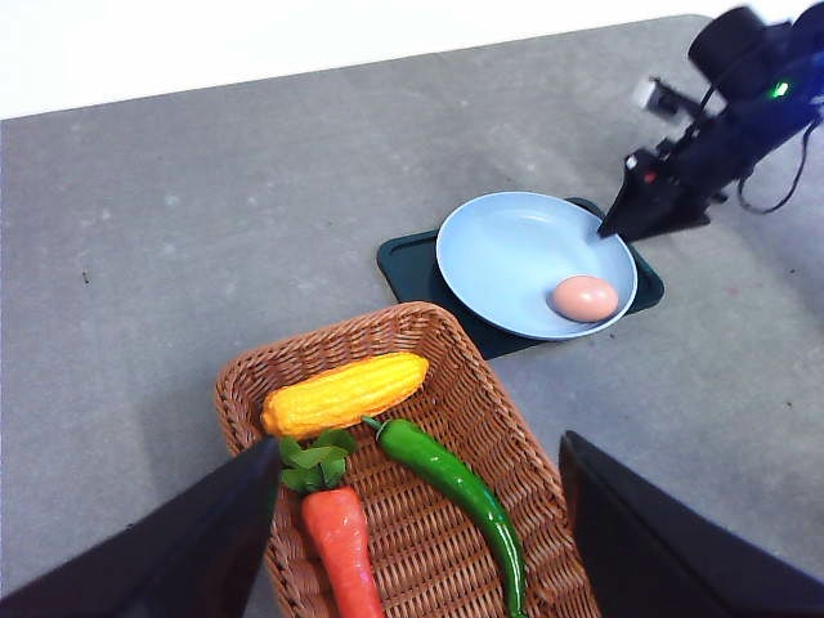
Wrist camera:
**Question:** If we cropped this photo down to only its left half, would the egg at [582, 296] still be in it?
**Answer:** no

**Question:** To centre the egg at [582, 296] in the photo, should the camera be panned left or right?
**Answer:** right

